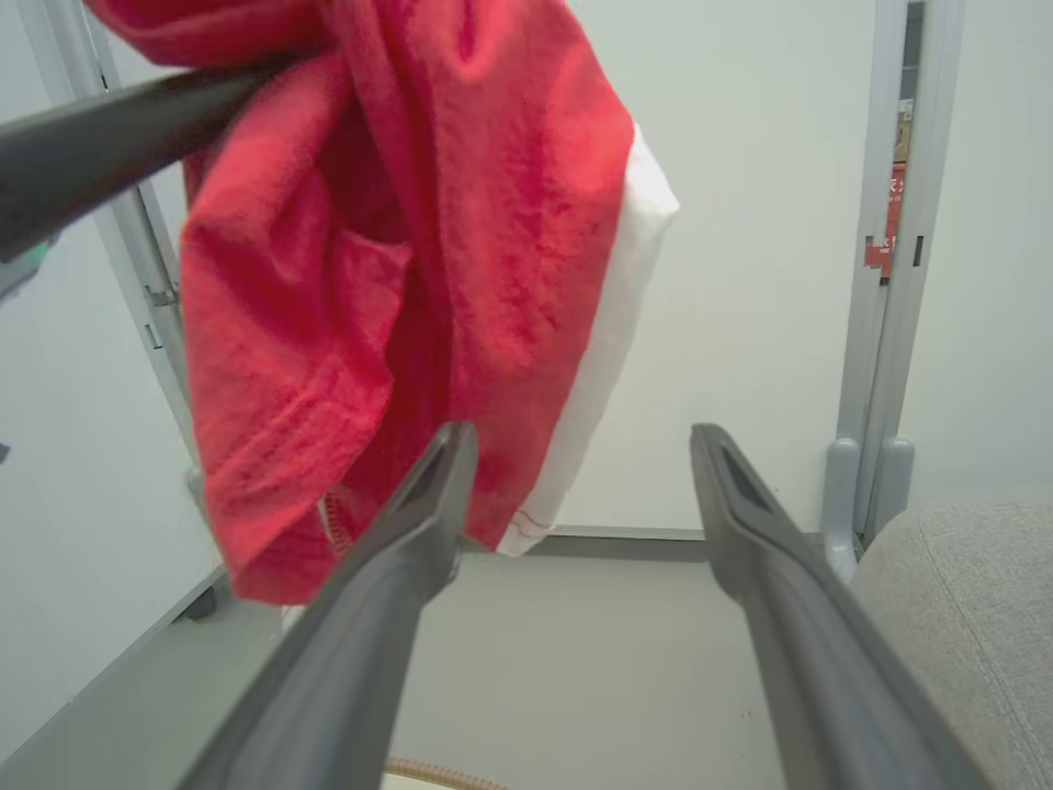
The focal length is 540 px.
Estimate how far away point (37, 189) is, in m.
0.11
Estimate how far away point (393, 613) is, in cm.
7.2
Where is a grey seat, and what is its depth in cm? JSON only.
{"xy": [986, 585], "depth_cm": 33.1}
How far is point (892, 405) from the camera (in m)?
0.68
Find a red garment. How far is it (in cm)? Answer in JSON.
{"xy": [406, 188], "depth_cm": 11.5}
